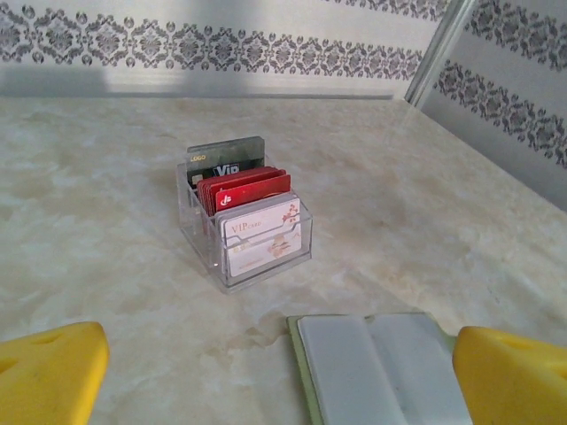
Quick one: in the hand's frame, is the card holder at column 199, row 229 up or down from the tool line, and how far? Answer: 0.082 m down
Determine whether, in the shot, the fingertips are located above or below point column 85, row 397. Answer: above
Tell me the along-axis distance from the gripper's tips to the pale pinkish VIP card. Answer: ~0.220 m
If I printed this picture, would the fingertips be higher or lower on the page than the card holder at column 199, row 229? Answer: lower
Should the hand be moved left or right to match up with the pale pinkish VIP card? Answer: left
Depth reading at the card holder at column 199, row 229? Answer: ~0.323 m
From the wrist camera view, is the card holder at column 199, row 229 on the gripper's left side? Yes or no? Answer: yes
